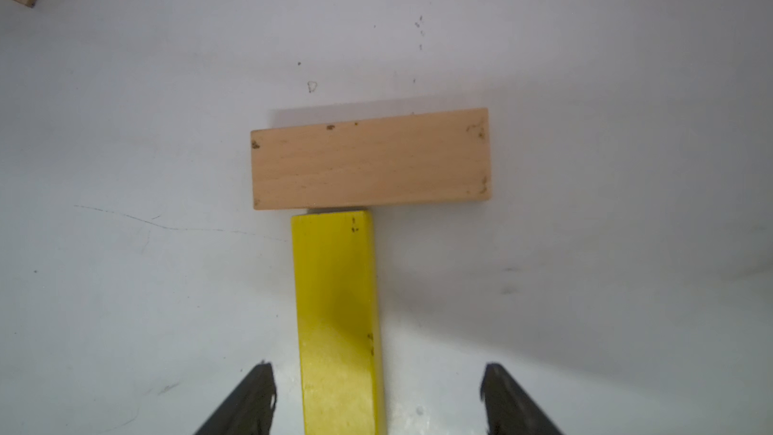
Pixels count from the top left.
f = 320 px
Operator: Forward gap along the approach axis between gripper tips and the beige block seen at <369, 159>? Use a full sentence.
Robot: To be level with the beige block seen at <369, 159>, the gripper must still advance 0.048 m.
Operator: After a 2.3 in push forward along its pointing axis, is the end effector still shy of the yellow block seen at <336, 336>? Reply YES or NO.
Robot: NO
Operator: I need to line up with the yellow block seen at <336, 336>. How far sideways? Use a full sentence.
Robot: To line the gripper up with the yellow block seen at <336, 336>, it needs to move 0.015 m to the left.
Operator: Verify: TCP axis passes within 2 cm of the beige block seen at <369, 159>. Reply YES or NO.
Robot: NO
